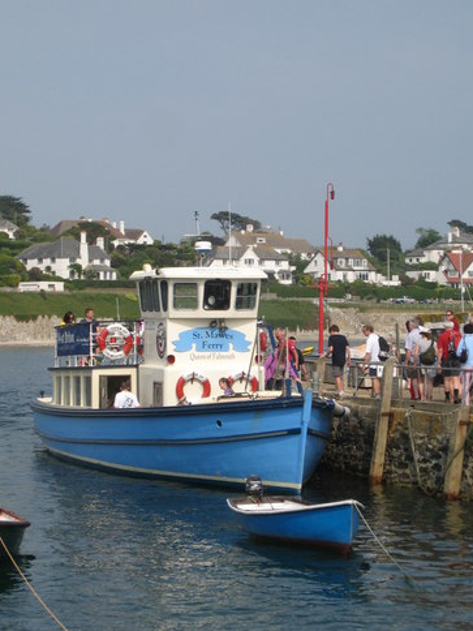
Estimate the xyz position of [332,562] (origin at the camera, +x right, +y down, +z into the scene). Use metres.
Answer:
(1.77, 4.54, 20.49)

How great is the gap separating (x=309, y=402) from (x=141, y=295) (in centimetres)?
792

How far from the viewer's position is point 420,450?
85.5 ft

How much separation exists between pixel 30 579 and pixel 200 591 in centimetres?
311

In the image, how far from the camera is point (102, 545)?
2203 cm

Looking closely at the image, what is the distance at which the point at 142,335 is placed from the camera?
101 feet

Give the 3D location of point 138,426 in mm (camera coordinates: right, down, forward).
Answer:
(-2443, 2786, 27920)

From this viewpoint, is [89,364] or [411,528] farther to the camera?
[89,364]

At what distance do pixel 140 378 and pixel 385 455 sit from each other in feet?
23.5

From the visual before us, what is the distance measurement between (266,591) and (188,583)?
4.73 ft

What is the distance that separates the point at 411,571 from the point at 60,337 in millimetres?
16915

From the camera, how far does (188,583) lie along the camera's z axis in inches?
760

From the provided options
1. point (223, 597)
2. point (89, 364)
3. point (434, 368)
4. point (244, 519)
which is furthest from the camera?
point (89, 364)

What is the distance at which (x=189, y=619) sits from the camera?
1745 cm

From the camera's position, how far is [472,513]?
77.7 ft

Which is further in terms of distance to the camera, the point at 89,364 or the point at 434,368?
the point at 89,364

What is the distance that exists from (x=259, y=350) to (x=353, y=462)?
3816mm

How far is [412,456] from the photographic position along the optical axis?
86.3ft

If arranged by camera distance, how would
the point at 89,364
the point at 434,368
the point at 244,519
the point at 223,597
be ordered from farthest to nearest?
the point at 89,364 → the point at 434,368 → the point at 244,519 → the point at 223,597

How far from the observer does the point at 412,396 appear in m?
27.7

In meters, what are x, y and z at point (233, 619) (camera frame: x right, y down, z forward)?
(-0.04, 4.74, 17.38)

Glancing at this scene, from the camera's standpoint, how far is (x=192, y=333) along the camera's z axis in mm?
28562

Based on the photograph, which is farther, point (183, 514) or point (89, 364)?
point (89, 364)
